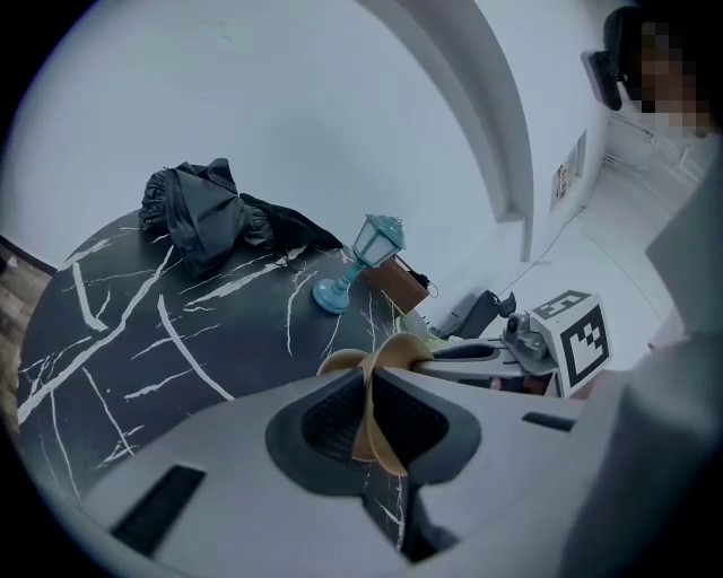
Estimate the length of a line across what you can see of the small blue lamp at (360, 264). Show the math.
Physical span: about 18.4 cm
Endpoints: (327, 310), (395, 218)
Span in pixels = sqrt((395 - 327)^2 + (310 - 218)^2) = 114 px
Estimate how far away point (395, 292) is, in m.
0.511
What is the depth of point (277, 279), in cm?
25.8
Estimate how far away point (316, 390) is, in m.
0.075
